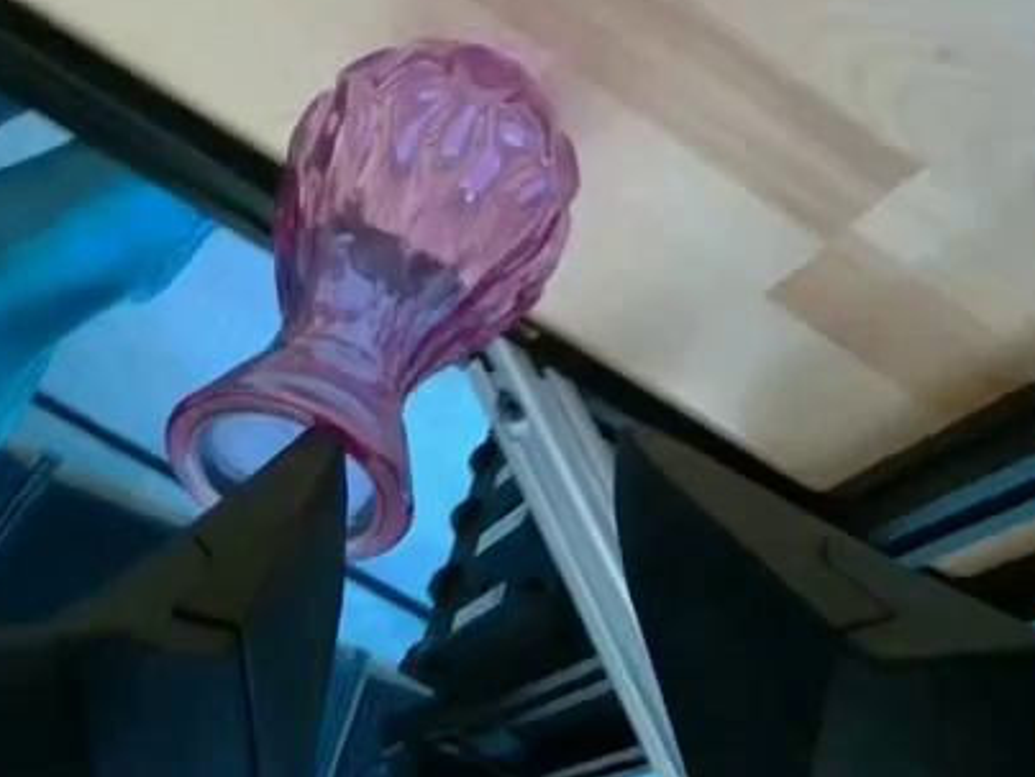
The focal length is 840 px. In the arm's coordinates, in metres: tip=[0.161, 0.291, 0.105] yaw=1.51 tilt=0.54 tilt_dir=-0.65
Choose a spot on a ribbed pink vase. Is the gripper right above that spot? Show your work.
Ribbed pink vase: pixel (431, 162)
Where the gripper would land: (575, 207)
Error right in the picture ≈ -0.024 m
Error up in the picture ≈ 0.011 m
Picture right, in the arm's axes = (cos(yaw), sin(yaw)) = (cos(1.51), sin(1.51)) = (0.061, 0.998)
Picture up, in the arm's axes = (-sin(yaw), cos(yaw)) = (-0.998, 0.061)
Move = error right × picture right + error up × picture up = -0.024 × (0.061, 0.998) + 0.011 × (-0.998, 0.061) = (-0.012, -0.023) m
Goal = tip + move = (0.161, 0.291) + (-0.012, -0.023) = (0.149, 0.268) m
Length of the move = √((-0.012)² + (-0.023)²) = 0.026 m
Lined up (within 0.02 m)? 0.026 ≥ 0.02, so no
